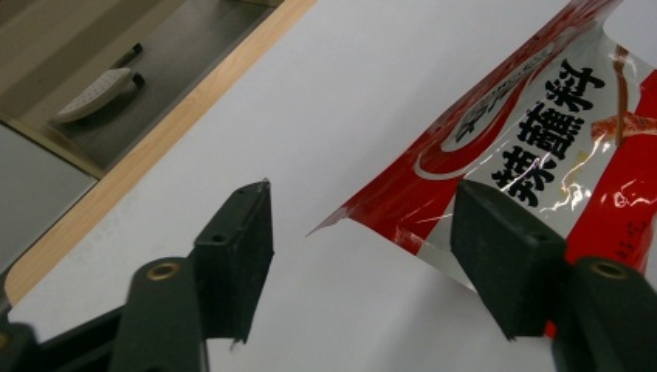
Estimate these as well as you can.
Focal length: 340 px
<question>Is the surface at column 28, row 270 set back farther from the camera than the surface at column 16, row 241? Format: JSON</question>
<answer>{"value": false}</answer>
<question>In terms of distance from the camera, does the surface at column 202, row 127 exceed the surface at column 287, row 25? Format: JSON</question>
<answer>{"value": false}</answer>
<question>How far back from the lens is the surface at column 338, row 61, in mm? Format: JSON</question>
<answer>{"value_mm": 365}</answer>
